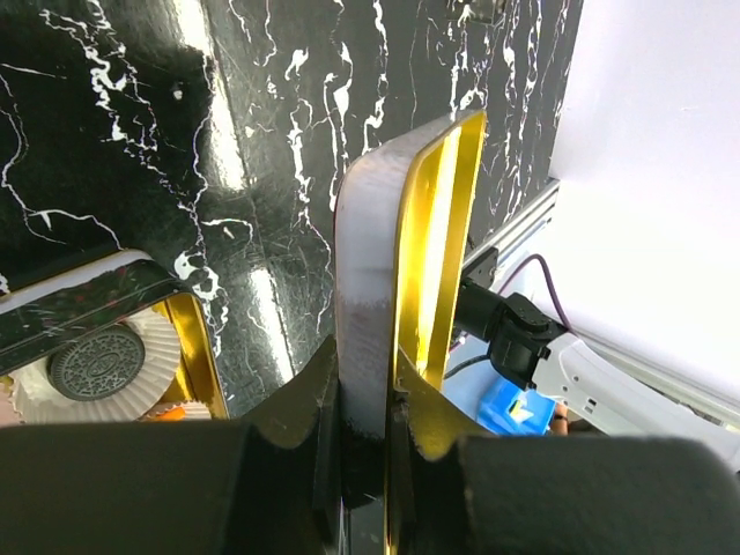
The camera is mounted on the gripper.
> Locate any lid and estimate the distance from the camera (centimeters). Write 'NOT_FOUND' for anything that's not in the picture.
(x=370, y=231), 8.7 centimeters
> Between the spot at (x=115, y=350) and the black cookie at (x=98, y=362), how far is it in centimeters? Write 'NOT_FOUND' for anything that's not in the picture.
Around 1.0 centimeters.
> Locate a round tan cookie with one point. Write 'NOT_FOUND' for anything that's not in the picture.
NOT_FOUND
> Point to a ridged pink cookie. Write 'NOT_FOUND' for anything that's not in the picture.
NOT_FOUND
